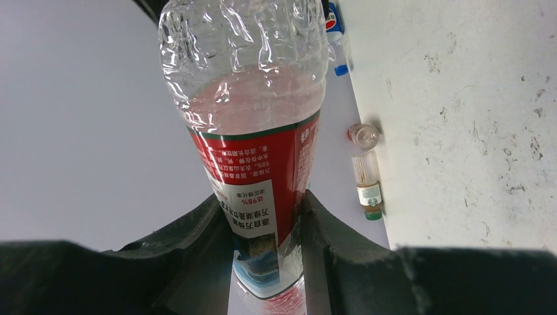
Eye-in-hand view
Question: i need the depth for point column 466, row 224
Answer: 390 mm.

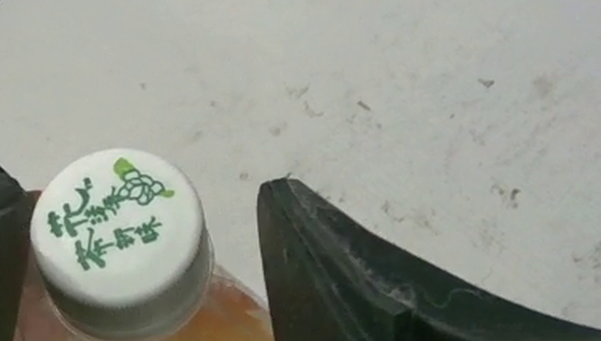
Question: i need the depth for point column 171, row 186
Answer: 112 mm.

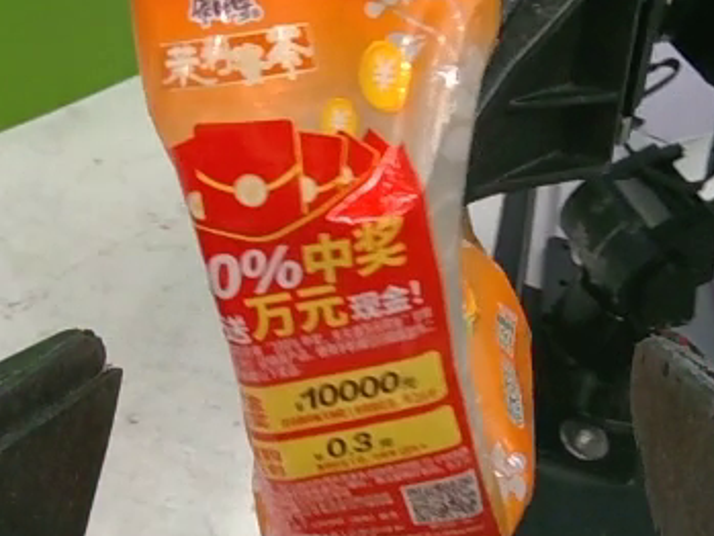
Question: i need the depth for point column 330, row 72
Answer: 124 mm.

